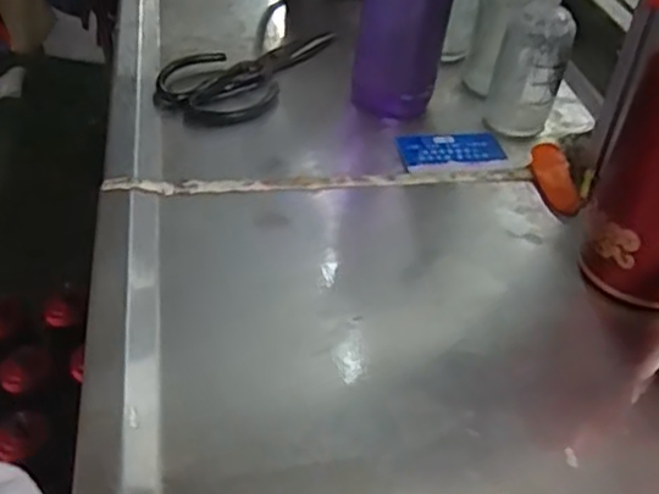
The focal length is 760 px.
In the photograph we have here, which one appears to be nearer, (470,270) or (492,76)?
(470,270)

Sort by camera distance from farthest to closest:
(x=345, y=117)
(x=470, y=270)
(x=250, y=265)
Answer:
(x=345, y=117), (x=470, y=270), (x=250, y=265)

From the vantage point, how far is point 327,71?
73.8 cm

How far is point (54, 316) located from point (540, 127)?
0.681 meters

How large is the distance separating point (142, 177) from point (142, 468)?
0.839 ft

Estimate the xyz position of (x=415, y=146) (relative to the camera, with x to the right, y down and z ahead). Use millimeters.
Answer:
(69, -82, 645)

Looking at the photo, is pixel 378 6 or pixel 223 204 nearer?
pixel 223 204

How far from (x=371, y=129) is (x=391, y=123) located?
0.018 m

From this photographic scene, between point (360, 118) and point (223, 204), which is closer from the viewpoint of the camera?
point (223, 204)

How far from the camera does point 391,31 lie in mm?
639

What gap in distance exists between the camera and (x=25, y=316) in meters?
1.007

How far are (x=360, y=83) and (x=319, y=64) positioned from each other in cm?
7.6

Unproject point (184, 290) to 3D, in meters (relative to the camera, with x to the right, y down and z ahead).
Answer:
(-0.096, 0.029, 0.494)

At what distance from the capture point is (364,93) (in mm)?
680

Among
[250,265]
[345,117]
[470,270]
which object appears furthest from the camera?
[345,117]

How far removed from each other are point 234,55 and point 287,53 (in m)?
0.051

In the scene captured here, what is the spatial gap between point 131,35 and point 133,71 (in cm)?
5.0

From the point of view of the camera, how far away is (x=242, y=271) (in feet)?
1.711

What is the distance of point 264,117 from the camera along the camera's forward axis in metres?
0.657

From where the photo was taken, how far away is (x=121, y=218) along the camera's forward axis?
522 mm

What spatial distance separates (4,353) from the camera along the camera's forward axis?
3.046ft

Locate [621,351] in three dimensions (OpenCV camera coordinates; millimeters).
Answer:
(194, 71, 536)

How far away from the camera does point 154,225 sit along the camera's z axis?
0.528m
